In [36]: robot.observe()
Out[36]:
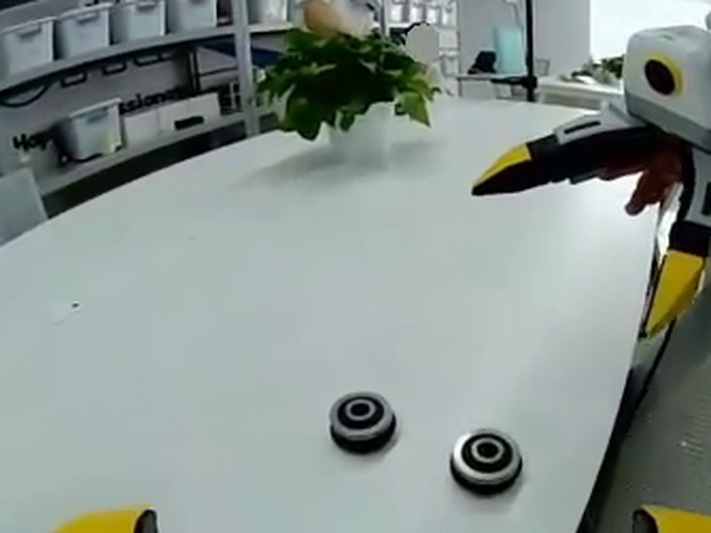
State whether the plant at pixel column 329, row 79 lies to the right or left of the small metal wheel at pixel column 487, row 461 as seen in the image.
left
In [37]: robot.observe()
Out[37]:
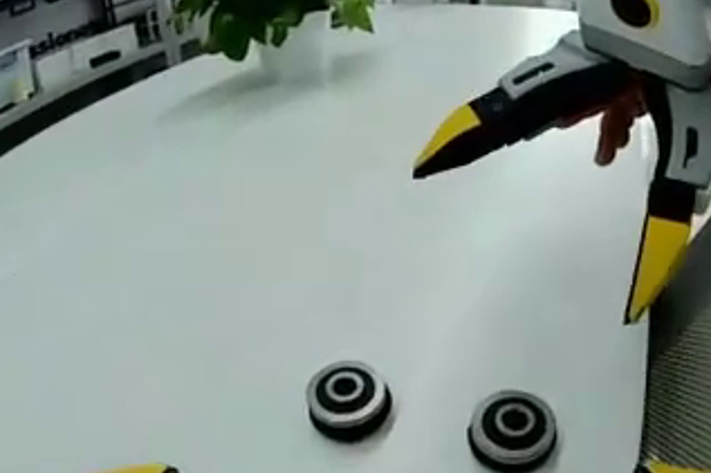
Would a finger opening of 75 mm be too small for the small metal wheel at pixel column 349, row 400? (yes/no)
No.
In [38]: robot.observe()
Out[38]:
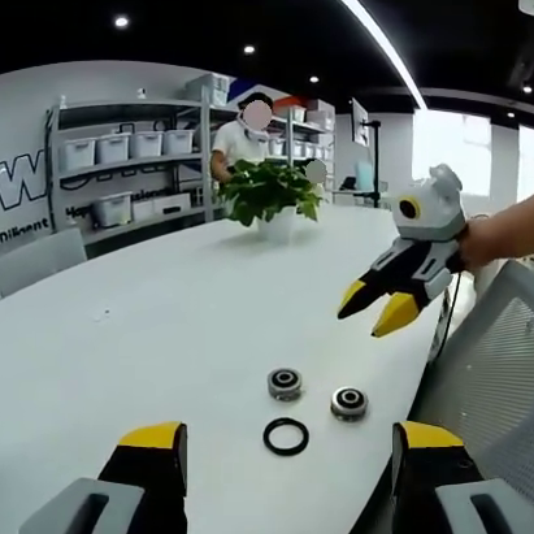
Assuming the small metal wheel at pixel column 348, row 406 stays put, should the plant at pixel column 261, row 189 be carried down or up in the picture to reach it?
down
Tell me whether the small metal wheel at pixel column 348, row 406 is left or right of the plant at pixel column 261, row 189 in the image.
right
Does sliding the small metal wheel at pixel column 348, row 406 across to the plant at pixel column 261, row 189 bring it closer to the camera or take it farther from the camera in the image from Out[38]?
farther
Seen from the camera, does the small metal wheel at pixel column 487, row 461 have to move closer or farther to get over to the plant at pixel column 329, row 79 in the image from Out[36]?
farther
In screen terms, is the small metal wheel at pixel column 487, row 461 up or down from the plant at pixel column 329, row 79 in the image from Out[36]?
down
